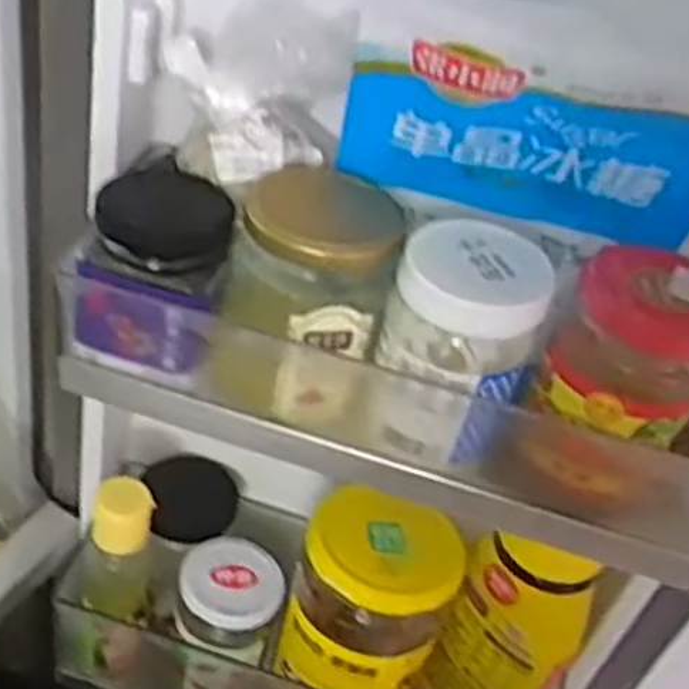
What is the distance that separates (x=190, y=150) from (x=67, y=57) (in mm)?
71

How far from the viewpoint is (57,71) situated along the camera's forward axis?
0.456 metres

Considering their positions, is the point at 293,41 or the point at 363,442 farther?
the point at 363,442

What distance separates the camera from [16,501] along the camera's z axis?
2.098 ft

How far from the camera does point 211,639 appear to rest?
536 millimetres

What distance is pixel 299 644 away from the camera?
0.530 metres

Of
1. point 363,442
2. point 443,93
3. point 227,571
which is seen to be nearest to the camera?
point 443,93

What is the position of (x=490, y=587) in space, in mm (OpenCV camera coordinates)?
(76, 128, 512)

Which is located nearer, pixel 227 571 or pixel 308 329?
pixel 308 329

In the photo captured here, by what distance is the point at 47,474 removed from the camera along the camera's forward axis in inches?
25.34

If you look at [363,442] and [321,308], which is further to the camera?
[363,442]

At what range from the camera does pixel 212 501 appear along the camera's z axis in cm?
59.8

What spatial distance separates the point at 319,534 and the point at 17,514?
0.256 metres

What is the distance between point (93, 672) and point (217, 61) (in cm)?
37.5

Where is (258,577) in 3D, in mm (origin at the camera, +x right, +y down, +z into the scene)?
(-49, 135, 544)

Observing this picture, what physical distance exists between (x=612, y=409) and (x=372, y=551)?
172 mm

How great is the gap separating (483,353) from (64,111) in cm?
23.5

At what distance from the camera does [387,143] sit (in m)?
0.411

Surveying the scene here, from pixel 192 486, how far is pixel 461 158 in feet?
0.940

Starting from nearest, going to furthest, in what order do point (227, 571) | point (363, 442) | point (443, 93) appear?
point (443, 93), point (363, 442), point (227, 571)

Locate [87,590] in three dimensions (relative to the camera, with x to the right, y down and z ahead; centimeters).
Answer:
(-15.3, 14.8, 55.2)

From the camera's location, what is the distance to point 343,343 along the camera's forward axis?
1.320ft

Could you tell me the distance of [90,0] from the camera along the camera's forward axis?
408mm
